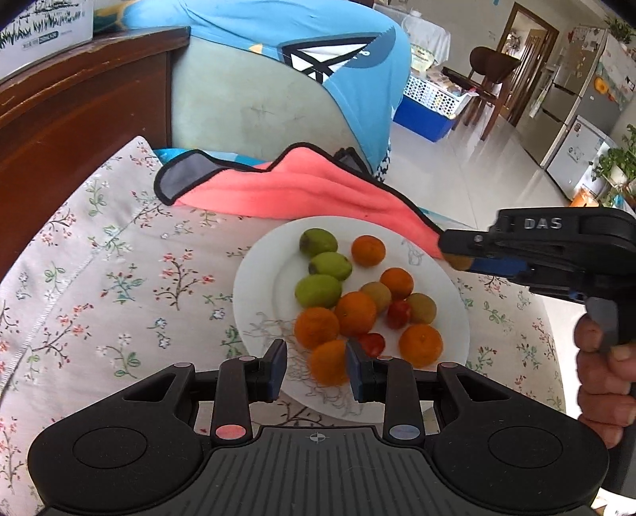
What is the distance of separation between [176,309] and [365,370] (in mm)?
167

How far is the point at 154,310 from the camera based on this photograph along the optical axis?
0.204 m

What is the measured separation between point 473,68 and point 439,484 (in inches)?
122.18

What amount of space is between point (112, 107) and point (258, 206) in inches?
8.38

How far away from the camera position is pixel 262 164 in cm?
34.9

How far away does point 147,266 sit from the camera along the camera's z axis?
0.229m

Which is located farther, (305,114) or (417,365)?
(305,114)

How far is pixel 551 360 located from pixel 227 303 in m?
0.361

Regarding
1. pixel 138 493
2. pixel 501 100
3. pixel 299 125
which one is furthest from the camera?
pixel 501 100

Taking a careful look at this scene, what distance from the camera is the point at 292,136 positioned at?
362 mm

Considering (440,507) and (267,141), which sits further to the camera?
(267,141)

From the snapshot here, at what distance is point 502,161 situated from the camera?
1.815 meters

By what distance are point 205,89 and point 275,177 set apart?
0.638ft

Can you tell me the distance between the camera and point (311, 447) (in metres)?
0.057

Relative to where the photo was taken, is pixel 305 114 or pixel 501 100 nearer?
pixel 305 114

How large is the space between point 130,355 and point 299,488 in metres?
0.187

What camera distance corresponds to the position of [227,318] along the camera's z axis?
0.217 m

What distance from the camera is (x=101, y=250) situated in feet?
0.753

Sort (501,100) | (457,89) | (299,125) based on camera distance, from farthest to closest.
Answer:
(501,100) → (457,89) → (299,125)

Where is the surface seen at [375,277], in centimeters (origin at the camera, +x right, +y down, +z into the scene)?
(5.3, 0.2, 27.3)

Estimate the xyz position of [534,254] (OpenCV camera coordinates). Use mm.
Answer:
(119, -11, 132)

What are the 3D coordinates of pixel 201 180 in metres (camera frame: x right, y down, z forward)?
(-0.114, -0.091, 0.263)

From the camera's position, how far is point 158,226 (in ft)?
0.870
